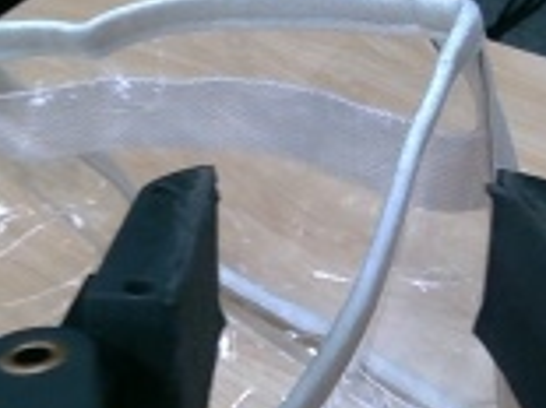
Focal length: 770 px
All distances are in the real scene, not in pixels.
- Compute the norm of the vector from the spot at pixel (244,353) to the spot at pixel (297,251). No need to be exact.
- 6 centimetres
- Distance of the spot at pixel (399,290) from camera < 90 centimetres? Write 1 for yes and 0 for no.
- 1
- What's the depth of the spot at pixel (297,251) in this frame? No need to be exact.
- 38 centimetres
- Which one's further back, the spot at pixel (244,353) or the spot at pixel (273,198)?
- the spot at pixel (273,198)
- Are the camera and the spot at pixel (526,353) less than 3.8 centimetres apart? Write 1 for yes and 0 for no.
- 0
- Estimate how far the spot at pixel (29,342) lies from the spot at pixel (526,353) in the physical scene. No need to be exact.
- 6 centimetres
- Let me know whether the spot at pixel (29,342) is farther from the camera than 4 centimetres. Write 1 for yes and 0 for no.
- 1
